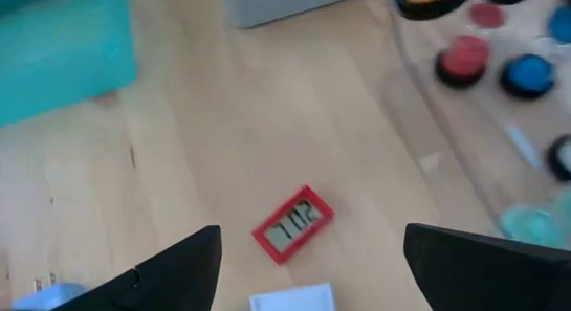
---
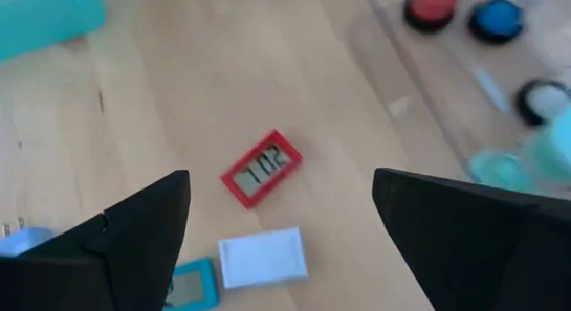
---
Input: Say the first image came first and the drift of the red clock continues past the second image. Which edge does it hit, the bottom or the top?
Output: the top
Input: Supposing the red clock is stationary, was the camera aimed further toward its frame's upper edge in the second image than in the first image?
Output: no
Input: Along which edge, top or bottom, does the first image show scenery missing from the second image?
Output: top
